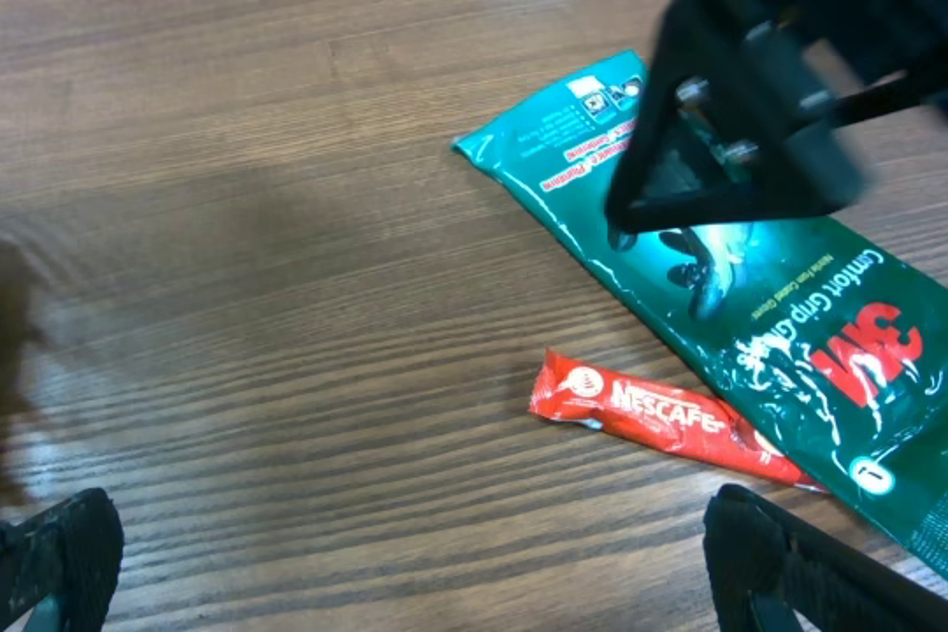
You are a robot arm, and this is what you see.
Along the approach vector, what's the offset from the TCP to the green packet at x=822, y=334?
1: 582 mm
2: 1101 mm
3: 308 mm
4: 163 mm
4
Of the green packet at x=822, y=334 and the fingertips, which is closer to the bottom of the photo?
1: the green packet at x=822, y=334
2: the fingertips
2
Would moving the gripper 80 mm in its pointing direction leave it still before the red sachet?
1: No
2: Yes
2
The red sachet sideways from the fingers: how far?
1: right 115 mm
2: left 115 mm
1
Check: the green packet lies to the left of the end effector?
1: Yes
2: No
2
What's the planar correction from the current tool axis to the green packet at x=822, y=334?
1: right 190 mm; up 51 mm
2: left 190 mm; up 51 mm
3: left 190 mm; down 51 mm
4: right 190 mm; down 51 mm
4
